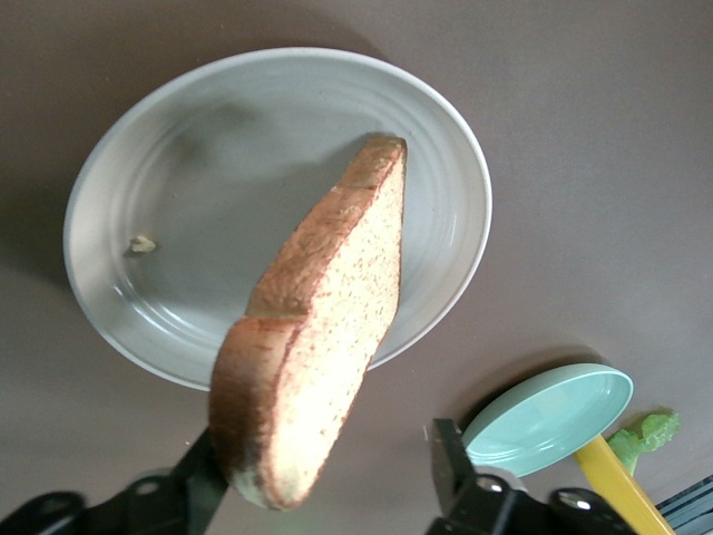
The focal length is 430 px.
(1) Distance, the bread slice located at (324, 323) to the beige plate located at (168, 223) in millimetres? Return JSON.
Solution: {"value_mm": 113}
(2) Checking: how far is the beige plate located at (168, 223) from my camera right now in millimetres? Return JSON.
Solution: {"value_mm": 194}
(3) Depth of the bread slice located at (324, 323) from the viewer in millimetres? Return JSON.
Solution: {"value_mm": 120}
